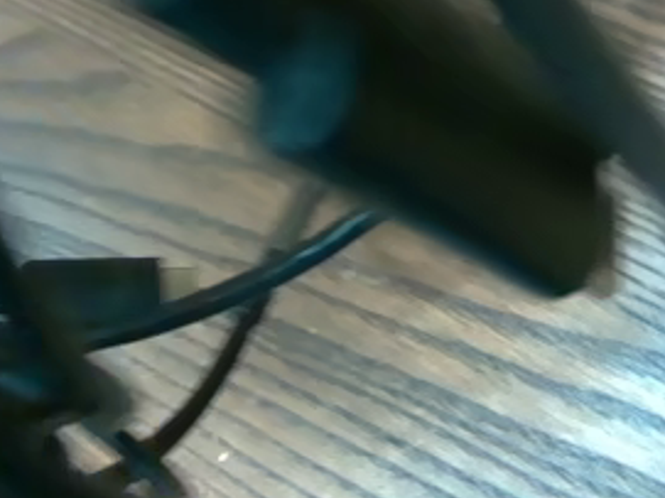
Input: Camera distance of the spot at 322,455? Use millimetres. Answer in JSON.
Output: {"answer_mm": 198}
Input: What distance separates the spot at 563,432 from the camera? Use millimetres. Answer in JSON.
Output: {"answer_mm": 166}
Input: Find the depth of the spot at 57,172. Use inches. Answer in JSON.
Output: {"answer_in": 10.3}
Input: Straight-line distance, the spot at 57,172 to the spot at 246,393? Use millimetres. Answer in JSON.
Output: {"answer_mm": 104}
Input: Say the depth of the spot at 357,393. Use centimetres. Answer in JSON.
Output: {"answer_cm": 19.4}
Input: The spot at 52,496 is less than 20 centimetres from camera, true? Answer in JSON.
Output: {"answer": true}
